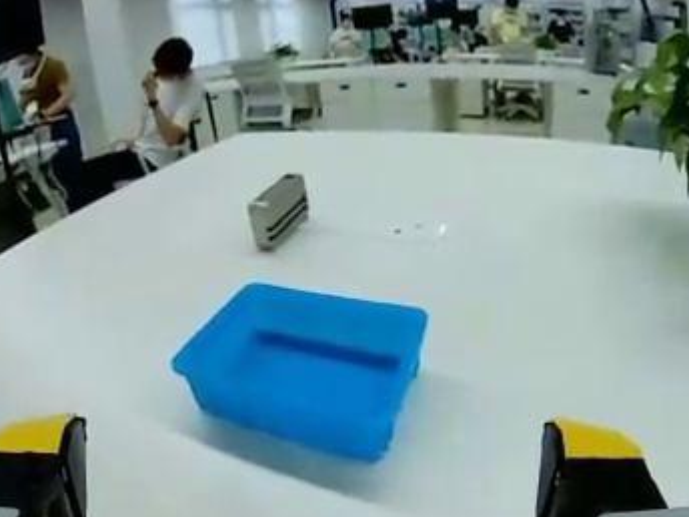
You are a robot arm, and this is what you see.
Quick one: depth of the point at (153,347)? Its depth is about 39 centimeters.
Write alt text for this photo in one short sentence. An open blue bin and a small grey object sit on a white table in a busy office.
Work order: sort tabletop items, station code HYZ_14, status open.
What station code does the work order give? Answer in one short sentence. The station code is HYZ_14.
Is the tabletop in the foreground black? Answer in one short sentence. No, the tabletop is white.
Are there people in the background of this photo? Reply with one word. Yes
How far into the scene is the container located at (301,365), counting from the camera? 35 centimeters.
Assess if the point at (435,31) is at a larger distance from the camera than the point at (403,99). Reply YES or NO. YES
